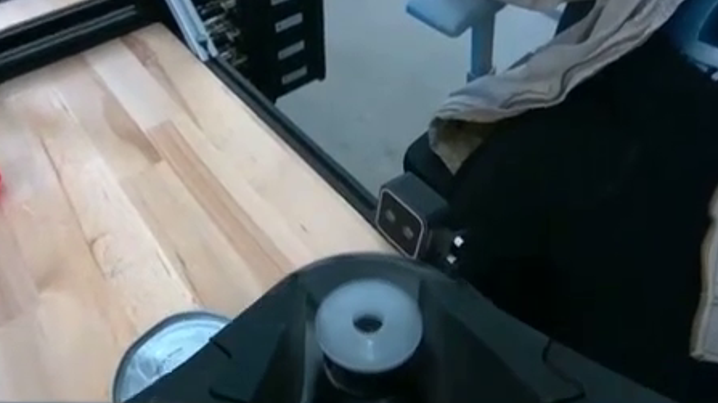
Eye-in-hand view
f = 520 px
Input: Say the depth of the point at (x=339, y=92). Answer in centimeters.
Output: 177.4 centimeters or so.
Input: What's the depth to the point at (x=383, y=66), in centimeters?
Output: Somewhere near 187.1 centimeters.
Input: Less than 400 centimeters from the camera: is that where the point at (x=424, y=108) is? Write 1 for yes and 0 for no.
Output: 1
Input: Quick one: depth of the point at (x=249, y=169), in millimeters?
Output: About 442 millimeters from the camera.
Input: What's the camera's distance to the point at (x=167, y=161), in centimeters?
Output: That's 44.7 centimeters.
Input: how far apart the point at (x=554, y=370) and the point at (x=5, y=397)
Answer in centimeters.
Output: Roughly 36.3 centimeters in a straight line.
